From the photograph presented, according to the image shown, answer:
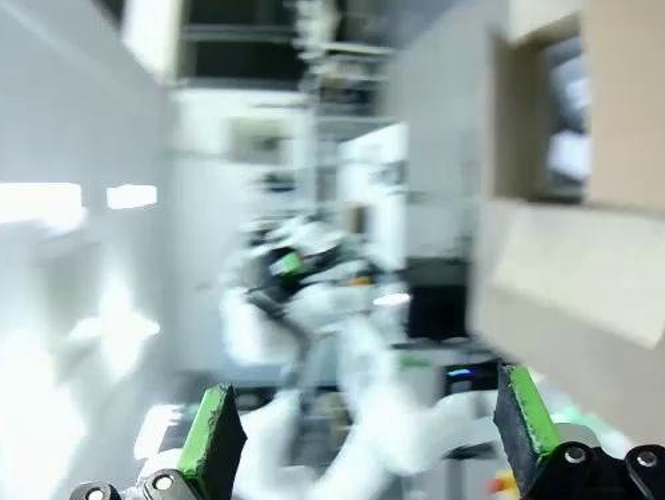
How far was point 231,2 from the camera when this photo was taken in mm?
4989

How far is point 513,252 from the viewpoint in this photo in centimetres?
64.2

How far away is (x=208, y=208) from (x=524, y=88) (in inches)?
191.58

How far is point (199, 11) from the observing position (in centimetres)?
496.6

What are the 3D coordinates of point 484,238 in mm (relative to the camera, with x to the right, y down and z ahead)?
(325, -28, 1004)

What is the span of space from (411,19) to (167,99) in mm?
2855

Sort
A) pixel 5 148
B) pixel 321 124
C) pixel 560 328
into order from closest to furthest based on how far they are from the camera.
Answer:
pixel 560 328 → pixel 5 148 → pixel 321 124

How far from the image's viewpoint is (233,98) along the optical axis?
508.7 cm

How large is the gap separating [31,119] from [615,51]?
9.106 ft

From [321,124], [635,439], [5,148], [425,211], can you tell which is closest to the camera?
[635,439]

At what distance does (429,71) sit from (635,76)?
10.202 ft

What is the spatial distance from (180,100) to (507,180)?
198.79 inches

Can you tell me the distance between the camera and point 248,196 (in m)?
5.22

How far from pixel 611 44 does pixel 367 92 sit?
14.693 feet

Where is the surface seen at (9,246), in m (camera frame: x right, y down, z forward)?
(-1.654, -0.041, 2.106)

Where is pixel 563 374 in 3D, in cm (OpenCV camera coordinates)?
(37.0, 19.6, 69.9)

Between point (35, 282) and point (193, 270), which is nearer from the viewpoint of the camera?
point (35, 282)

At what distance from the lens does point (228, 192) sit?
5208mm

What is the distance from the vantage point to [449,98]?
9.673ft

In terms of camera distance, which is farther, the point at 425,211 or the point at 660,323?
the point at 425,211

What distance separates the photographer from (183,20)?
4.96m

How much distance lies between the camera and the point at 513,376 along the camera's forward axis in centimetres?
12.6

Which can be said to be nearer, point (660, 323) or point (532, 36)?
point (660, 323)
